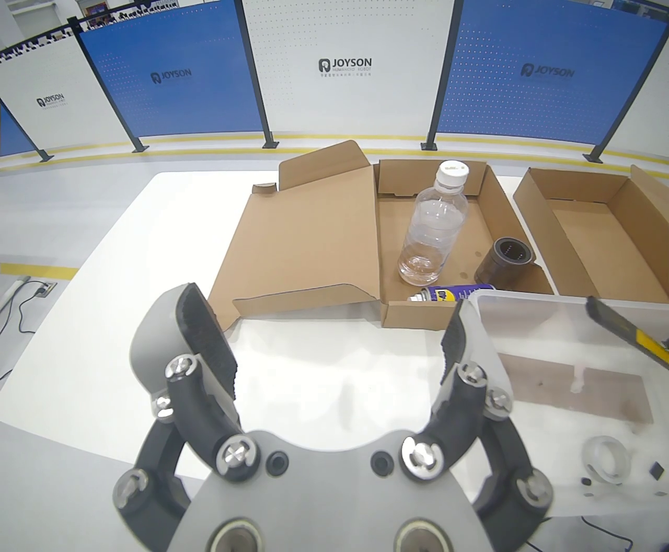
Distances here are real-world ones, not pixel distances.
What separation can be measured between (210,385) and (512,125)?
9.163 ft

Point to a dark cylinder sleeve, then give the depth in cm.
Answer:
(504, 261), 32.5 cm

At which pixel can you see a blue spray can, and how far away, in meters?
[452, 293], 0.329 meters

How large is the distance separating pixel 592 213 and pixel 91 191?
3.24m

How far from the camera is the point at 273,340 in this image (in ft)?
1.17

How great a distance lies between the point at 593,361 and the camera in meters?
0.31

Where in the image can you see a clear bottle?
(431, 230)

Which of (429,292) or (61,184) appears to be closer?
(429,292)

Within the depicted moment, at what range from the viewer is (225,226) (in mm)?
503

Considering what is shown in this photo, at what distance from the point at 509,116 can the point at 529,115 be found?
6.08 inches

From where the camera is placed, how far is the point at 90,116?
2.33 m

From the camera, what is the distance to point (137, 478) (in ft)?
0.21

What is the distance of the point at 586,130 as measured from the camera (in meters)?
1.84

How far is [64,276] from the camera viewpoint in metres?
1.54

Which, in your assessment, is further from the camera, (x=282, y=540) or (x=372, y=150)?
(x=372, y=150)

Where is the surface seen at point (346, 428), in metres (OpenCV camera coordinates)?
(0.020, 0.165, 0.289)

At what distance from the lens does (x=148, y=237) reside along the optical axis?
1.650 feet

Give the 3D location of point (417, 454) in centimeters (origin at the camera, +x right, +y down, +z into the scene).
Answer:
(2.1, 4.0, 5.8)

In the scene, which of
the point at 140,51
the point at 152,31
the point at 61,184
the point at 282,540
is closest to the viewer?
the point at 282,540

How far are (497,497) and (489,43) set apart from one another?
252.7cm
